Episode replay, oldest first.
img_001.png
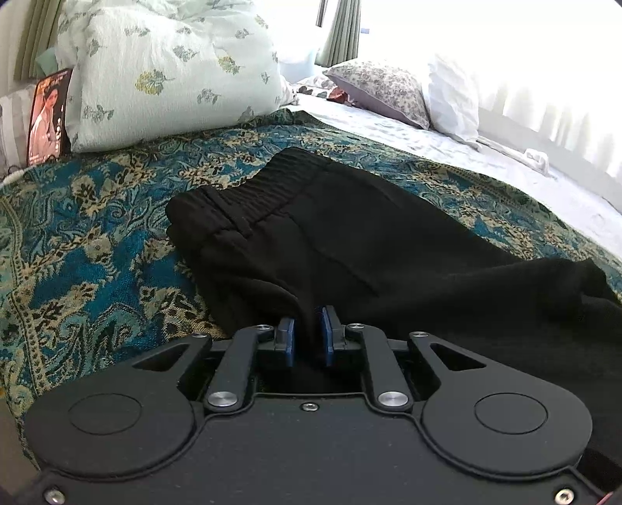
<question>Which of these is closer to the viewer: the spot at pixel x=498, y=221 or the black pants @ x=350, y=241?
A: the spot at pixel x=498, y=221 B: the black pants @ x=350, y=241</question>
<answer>B</answer>
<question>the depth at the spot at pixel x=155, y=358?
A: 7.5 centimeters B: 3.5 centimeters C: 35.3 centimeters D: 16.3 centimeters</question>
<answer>A</answer>
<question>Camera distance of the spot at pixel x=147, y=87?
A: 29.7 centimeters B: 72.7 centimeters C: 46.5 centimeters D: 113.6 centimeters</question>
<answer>A</answer>
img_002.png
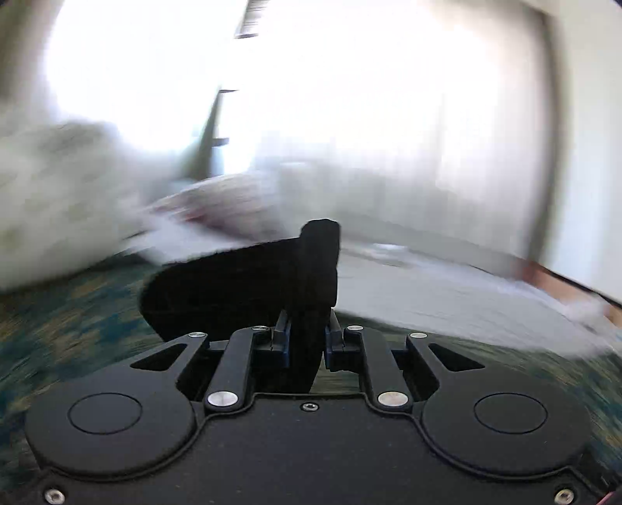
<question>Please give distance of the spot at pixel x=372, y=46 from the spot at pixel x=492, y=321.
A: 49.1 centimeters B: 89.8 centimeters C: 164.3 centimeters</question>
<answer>C</answer>
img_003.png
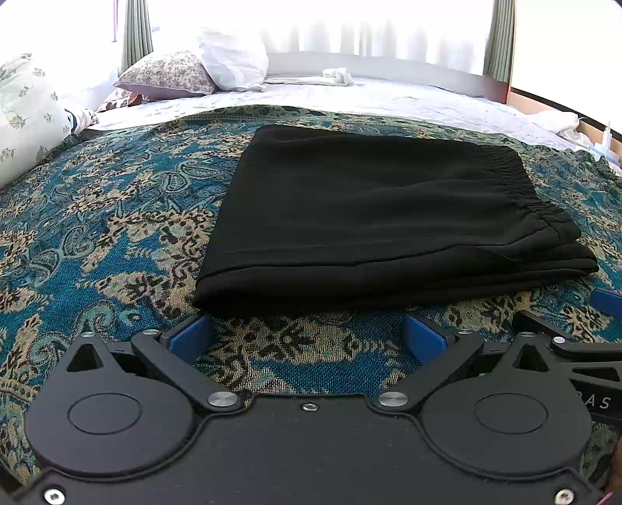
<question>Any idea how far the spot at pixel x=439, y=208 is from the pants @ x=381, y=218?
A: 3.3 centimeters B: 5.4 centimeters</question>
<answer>B</answer>
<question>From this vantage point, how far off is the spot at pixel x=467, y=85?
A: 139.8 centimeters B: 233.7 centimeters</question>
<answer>A</answer>
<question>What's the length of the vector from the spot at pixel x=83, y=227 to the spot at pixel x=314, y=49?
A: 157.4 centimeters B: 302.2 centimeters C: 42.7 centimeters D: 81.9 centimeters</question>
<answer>A</answer>
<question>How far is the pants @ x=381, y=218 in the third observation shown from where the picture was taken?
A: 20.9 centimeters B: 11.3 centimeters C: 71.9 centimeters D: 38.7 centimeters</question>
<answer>A</answer>
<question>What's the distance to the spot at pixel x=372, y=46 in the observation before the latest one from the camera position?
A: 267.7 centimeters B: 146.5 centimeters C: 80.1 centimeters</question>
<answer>B</answer>
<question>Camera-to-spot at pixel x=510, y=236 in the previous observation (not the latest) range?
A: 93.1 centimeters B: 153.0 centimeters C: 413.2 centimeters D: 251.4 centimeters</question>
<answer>B</answer>
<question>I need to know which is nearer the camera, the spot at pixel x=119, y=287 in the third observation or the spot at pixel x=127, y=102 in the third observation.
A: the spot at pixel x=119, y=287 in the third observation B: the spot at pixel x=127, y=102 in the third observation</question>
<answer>A</answer>
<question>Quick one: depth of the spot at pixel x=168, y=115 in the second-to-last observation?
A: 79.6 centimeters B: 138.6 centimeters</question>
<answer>B</answer>
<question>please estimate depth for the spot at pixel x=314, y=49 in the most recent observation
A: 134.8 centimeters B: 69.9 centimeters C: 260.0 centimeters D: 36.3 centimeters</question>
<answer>A</answer>
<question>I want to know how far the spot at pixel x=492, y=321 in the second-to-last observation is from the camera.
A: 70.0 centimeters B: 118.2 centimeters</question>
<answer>A</answer>
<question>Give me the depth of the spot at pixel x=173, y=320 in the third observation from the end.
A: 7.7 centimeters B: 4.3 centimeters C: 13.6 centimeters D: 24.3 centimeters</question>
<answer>C</answer>
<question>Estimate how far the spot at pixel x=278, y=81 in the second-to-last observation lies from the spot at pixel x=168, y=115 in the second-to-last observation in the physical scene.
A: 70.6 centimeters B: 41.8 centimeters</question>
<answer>A</answer>
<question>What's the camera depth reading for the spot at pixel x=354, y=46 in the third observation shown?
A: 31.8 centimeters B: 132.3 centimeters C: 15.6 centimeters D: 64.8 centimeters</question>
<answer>B</answer>
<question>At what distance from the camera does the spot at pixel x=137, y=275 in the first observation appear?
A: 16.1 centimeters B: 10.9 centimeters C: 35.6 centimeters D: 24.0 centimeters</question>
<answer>A</answer>
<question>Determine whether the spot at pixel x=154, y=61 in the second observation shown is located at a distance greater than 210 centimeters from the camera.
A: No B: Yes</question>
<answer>A</answer>
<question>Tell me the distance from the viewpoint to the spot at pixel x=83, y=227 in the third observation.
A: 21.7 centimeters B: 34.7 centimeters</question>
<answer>A</answer>
